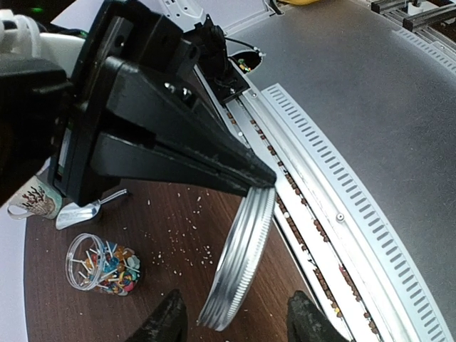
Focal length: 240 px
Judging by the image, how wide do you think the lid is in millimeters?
The estimated width of the lid is 15 mm.
